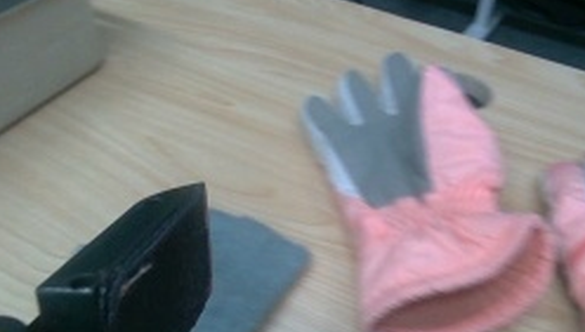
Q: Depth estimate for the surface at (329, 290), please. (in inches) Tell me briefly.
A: Seen from the camera, the surface at (329, 290) lies at a depth of 10.3 inches.
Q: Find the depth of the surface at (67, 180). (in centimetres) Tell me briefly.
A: The surface at (67, 180) lies at roughly 32.7 centimetres from the camera.
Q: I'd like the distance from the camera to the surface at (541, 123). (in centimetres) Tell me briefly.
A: Looking through the camera, the surface at (541, 123) is about 35.9 centimetres away.
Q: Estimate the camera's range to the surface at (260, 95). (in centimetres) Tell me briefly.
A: The z-distance from the camera to the surface at (260, 95) is 38.8 centimetres.
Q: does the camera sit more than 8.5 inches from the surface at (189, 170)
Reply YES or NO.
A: YES
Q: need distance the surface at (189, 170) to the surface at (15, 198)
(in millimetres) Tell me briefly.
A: The Euclidean distance from the surface at (189, 170) to the surface at (15, 198) measures 99 millimetres.
